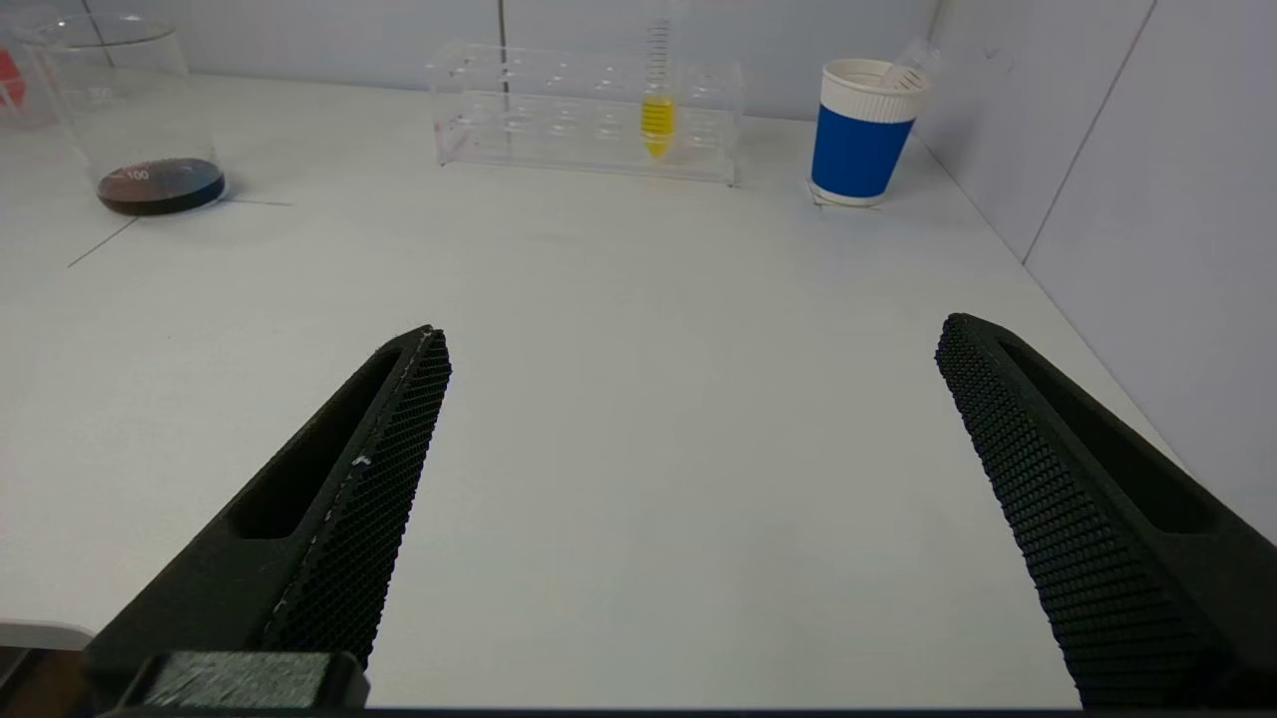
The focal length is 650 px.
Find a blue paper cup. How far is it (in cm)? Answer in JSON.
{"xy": [866, 118], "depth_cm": 45.2}
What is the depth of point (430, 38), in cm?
62.4
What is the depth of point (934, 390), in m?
0.334
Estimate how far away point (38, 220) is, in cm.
40.8
